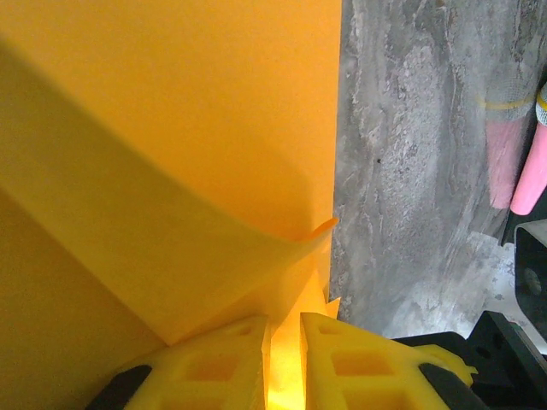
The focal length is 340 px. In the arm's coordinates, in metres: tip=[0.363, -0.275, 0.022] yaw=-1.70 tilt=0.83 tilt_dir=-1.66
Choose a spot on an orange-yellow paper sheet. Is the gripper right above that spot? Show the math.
Orange-yellow paper sheet: pixel (167, 127)
Spot straight below the gripper: (280, 330)
Gap right in the picture ≈ -0.025 m
Gap up in the picture ≈ 0.059 m
Picture right, in the arm's axes = (cos(yaw), sin(yaw)) = (cos(-1.70), sin(-1.70)) = (-0.129, -0.992)
Picture up, in the arm's axes = (-sin(yaw), cos(yaw)) = (0.992, -0.129)
Move = gap right × picture right + gap up × picture up = -0.025 × (-0.129, -0.992) + 0.059 × (0.992, -0.129) = (0.062, 0.017) m
New position = tip + move = (0.363, -0.275) + (0.062, 0.017) = (0.425, -0.258) m
Distance to move = √(0.062² + 0.017²) = 0.064 m
Lined up (within 0.02 m)? 0.064 ≥ 0.02, so no
